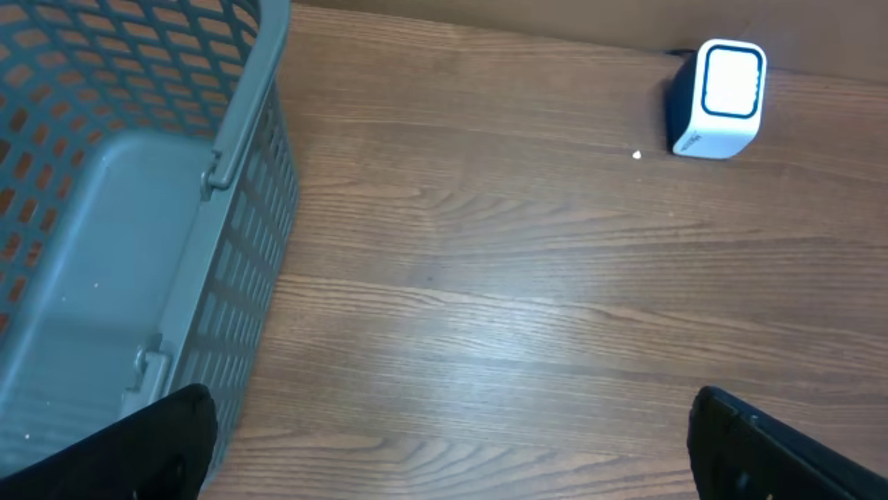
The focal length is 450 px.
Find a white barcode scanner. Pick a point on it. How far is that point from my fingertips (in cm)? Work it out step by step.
Where the fingertips would meet: pixel (442, 411), depth ≈ 9.5 cm
White barcode scanner: pixel (716, 92), depth ≈ 54.5 cm
Ahead = object depth − fingertip depth = 54.5 − 9.5 = 45.0 cm
Right of the fingertips ≈ 32.9 cm
Down from the fingertips ≈ -22.8 cm
Distance = √(ahead² + right² + down²) = √(45.0² + 32.9² + (-22.8)²) = 60.2 cm
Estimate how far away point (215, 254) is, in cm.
24.8
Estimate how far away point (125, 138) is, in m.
0.527
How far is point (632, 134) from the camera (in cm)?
60.3
